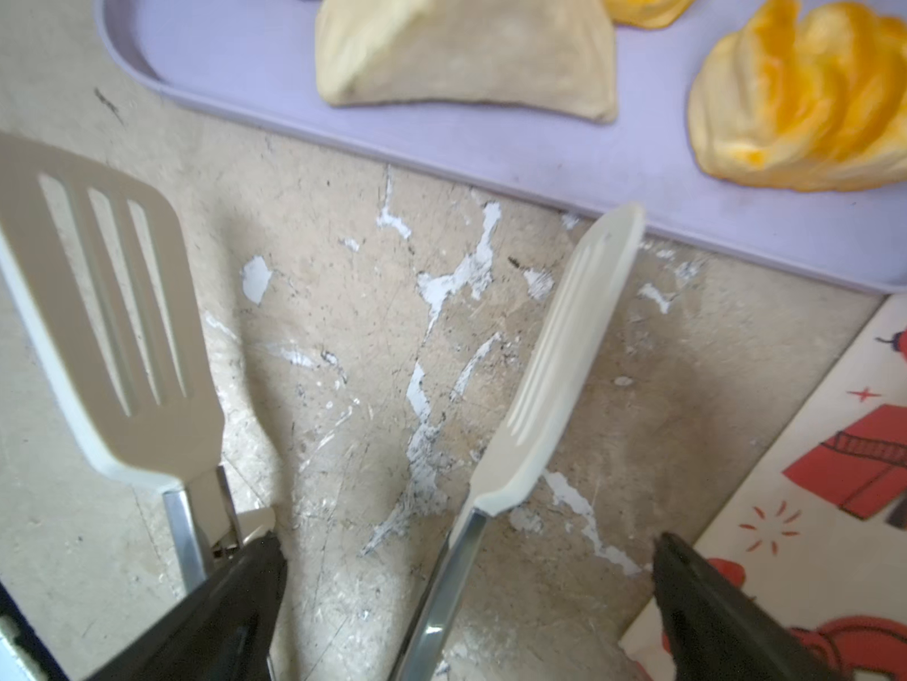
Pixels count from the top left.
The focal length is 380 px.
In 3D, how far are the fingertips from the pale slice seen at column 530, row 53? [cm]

about 16.5 centimeters

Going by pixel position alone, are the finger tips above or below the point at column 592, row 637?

above

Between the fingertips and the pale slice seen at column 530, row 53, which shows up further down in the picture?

the fingertips

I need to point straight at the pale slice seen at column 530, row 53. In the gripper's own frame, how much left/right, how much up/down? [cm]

right 2.5 centimeters, up 11.5 centimeters

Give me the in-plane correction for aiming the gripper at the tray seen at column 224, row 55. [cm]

left 10.2 centimeters, up 11.6 centimeters

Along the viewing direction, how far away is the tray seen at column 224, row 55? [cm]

about 16.1 centimeters

